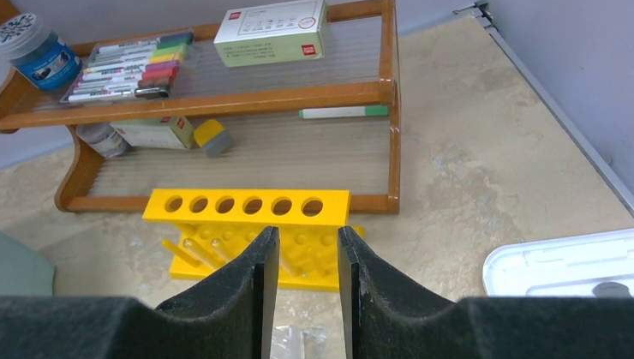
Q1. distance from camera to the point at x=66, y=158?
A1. 63.6 cm.

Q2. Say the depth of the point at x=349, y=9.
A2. 40.4 cm.

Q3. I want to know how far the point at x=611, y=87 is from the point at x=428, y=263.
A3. 29.2 cm.

